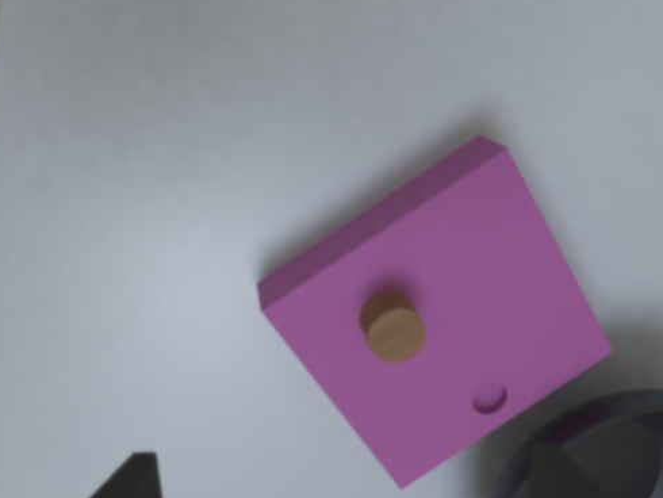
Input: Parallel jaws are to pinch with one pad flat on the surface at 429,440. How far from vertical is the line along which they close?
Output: 0 degrees.
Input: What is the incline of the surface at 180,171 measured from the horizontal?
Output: 0 degrees.
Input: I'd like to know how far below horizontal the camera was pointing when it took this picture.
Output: 69 degrees.
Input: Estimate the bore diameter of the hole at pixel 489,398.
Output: 0.7 inches.
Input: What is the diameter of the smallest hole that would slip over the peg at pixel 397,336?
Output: 0.9 inches.
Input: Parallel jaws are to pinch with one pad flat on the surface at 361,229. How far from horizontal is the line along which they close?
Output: 0 degrees.
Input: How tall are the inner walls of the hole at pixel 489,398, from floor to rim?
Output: 0.2 inches.
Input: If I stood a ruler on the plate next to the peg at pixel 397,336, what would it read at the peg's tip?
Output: 0.7 inches.
